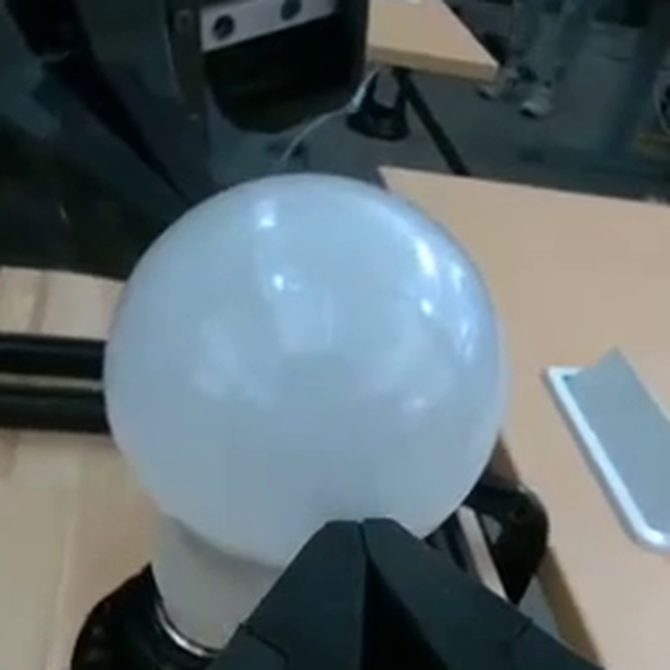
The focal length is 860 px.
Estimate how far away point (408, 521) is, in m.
0.127
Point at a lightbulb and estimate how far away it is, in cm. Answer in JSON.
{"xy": [306, 382], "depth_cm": 11.8}
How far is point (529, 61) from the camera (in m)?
3.659
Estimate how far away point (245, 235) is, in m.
0.127
